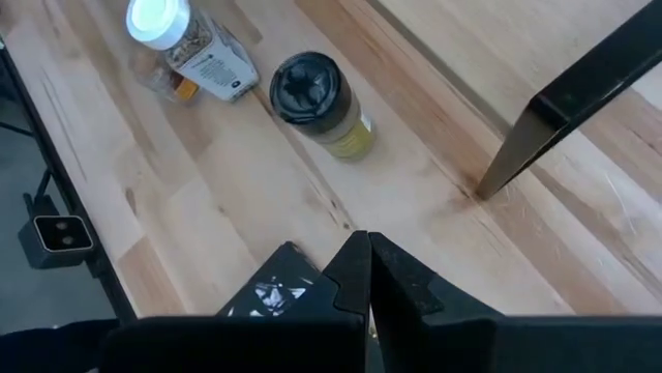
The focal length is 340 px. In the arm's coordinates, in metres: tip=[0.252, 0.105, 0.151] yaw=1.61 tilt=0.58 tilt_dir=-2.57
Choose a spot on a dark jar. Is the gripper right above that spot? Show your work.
Dark jar: pixel (316, 104)
Spot straight below the gripper: (415, 238)
Error right in the image ≈ -0.042 m
Error up in the image ≈ 0.074 m
Image right, in the arm's axes = (cos(yaw), sin(yaw)) = (cos(1.61), sin(1.61)) = (-0.039, 0.999)
Image up, in the arm's axes = (-sin(yaw), cos(yaw)) = (-0.999, -0.039)
Move = error right × image right + error up × image up = -0.042 × (-0.039, 0.999) + 0.074 × (-0.999, -0.039) = (-0.072, -0.045) m
New position = tip + move = (0.252, 0.105) + (-0.072, -0.045) = (0.180, 0.060) m
Distance to move = √((-0.072)² + (-0.045)²) = 0.085 m
Lined up (within 0.02 m)? 0.085 ≥ 0.02, so no
